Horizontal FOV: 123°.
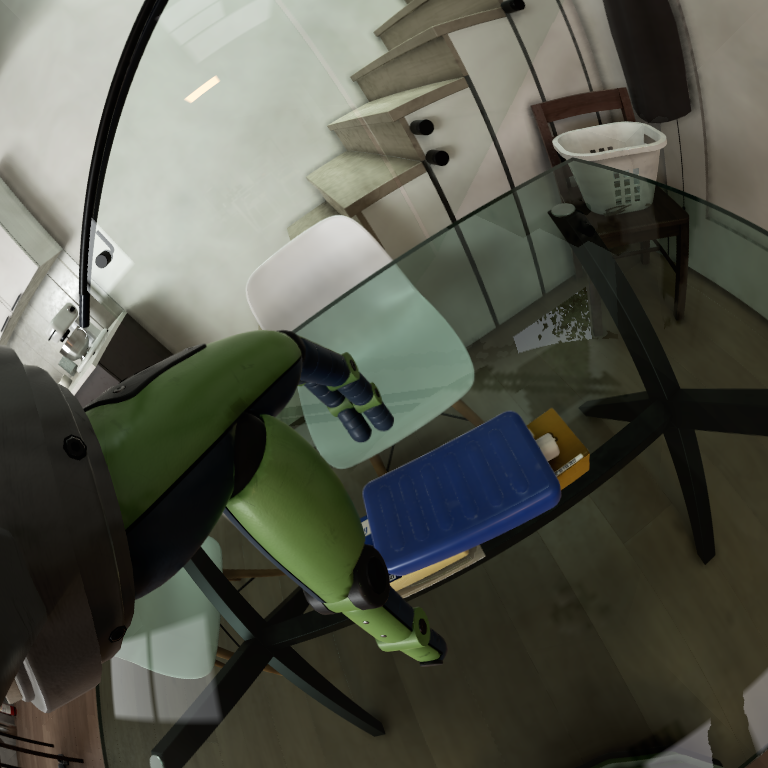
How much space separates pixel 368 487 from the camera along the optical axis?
12.53 inches

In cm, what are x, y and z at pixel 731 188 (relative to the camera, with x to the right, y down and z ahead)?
(118.2, -66.5, 66.3)

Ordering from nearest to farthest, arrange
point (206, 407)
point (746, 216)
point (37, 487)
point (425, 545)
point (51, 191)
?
1. point (37, 487)
2. point (206, 407)
3. point (425, 545)
4. point (746, 216)
5. point (51, 191)

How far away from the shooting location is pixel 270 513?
0.07 metres

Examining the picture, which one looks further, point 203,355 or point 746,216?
point 746,216

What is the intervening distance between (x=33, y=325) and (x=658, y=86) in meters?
3.54

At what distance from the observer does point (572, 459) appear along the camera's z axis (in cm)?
27.2

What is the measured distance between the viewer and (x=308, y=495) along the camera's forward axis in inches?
3.15

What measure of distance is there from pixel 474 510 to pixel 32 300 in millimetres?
2824

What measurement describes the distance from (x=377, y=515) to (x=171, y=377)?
258mm

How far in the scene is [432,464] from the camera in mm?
301

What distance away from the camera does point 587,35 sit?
2.346 ft

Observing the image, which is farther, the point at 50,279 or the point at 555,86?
the point at 50,279

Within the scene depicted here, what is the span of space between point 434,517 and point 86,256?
3.720 feet

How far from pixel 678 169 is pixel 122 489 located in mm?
1610

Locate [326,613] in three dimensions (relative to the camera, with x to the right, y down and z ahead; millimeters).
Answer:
(-18, 73, 96)

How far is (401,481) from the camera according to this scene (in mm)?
305

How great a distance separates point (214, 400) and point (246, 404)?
0.035 feet

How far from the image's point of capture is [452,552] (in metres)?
0.26

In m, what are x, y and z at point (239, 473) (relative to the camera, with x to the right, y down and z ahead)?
(-0.032, 0.020, 0.073)

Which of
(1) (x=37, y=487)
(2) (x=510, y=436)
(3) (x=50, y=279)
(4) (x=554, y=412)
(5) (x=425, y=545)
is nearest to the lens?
(1) (x=37, y=487)

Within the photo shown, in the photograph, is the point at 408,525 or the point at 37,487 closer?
the point at 37,487

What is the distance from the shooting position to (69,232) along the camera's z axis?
142.9 centimetres
